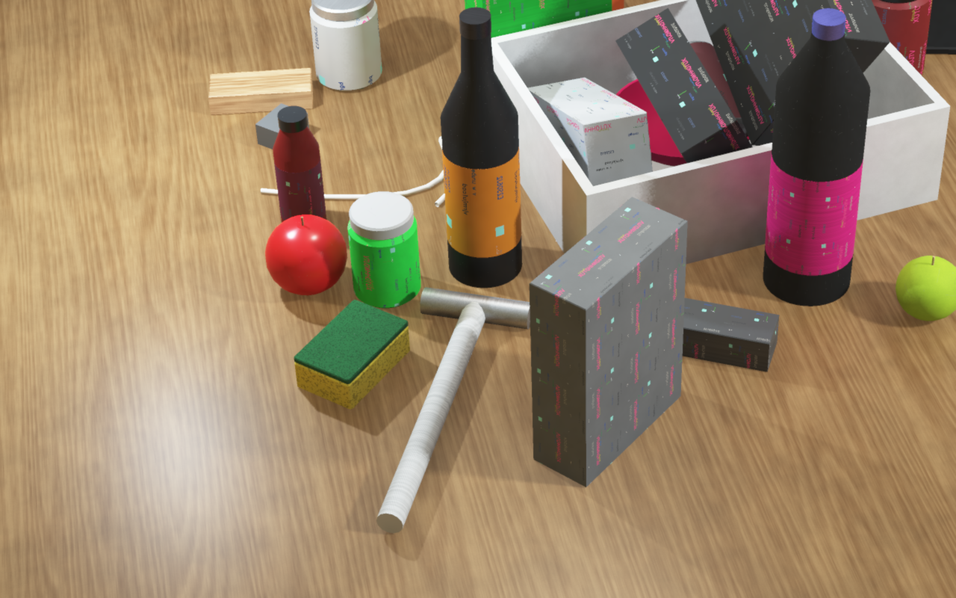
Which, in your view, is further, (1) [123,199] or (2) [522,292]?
(1) [123,199]

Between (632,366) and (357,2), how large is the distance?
667 millimetres

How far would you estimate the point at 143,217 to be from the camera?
2.212m

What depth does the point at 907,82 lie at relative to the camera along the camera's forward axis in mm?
2165

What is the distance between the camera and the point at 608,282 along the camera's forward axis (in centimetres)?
177.0

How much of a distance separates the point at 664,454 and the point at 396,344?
0.937ft

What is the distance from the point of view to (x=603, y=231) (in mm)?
1824

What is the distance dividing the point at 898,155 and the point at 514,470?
0.554 m

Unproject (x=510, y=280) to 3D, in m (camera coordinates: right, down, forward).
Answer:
(0.033, -0.019, 2.109)

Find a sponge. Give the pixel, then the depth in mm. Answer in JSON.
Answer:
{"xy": [352, 353], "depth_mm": 1973}

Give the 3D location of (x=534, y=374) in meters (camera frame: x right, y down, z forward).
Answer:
(0.050, 0.068, 1.838)

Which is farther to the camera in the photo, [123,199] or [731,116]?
[123,199]

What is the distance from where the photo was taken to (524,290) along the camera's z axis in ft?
6.881

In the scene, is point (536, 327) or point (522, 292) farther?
point (522, 292)

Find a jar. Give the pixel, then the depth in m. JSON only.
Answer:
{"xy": [384, 250], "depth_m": 2.027}

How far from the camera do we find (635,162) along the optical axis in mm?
2083

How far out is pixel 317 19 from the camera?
7.647ft

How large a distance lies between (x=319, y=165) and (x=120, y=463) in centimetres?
39.9

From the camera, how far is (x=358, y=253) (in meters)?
2.042
